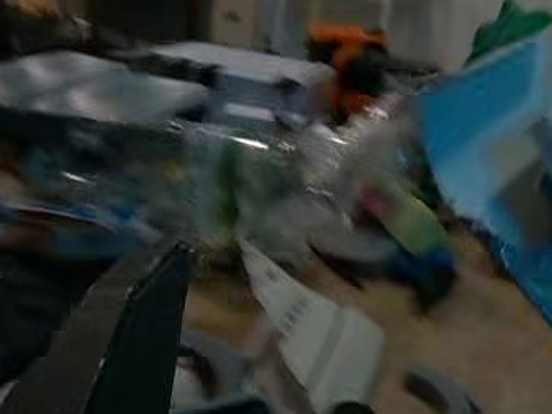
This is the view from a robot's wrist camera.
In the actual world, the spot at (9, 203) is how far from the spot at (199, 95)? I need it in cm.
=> 24.8 cm
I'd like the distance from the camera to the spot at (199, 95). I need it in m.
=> 0.595 m
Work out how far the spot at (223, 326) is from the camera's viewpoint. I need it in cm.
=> 34.7 cm
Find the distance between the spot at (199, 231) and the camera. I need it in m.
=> 0.409 m
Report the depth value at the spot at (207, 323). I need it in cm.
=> 35.2 cm
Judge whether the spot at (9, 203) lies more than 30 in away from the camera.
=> no
